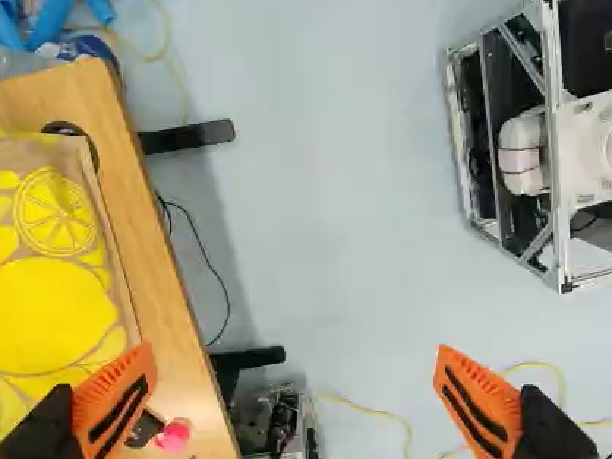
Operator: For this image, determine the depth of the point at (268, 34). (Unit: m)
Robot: 1.11 m
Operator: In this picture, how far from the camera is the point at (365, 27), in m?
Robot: 1.10 m
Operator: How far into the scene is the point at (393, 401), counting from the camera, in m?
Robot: 1.42 m
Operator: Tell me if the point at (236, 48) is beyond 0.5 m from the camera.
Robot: yep
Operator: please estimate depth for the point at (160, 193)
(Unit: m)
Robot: 1.22 m
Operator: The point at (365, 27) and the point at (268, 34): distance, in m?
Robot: 0.28 m
